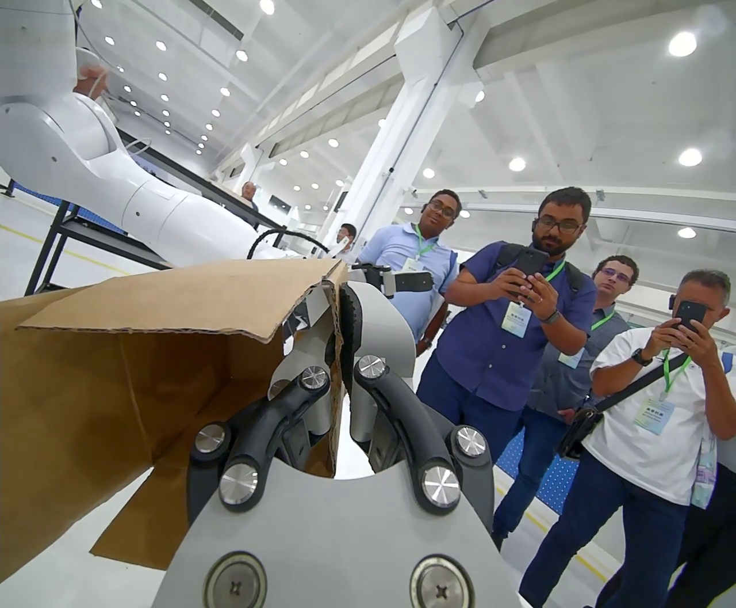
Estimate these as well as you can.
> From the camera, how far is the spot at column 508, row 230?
4.01 m
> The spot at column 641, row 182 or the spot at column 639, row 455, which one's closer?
the spot at column 639, row 455
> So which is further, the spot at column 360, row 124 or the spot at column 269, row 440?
the spot at column 360, row 124
